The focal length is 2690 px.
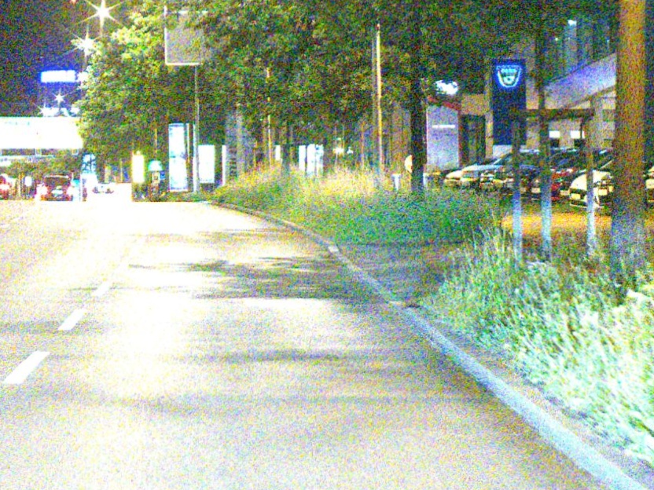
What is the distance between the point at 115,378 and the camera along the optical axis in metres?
18.2

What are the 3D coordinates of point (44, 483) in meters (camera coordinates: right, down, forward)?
(-1.29, 1.09, 12.34)

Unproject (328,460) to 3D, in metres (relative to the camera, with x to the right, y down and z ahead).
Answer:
(0.00, 1.06, 13.40)

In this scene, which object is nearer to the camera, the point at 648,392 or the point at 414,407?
the point at 648,392

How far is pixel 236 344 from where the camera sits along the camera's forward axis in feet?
71.2

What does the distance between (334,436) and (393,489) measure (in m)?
2.33

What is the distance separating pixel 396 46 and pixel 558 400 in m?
40.7

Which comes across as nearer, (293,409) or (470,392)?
(293,409)

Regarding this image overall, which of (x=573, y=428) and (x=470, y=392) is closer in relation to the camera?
(x=573, y=428)

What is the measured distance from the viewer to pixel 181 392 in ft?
56.3

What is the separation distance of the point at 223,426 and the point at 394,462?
193 cm

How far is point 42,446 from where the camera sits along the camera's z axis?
45.5 feet

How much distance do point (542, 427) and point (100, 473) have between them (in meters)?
3.45

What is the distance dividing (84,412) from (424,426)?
6.65 feet

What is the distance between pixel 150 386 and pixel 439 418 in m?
2.68

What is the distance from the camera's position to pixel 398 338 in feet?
74.4

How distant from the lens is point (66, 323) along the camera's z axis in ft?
78.7

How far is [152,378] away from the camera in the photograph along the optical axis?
18.2 metres

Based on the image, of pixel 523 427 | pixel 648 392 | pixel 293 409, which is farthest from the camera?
pixel 293 409

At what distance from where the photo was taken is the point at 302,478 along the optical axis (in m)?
12.7

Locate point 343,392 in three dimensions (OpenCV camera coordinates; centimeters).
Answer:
(11, 94, 1730)

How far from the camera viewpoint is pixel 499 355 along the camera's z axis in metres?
19.1

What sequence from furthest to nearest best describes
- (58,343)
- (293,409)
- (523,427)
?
(58,343) > (293,409) > (523,427)
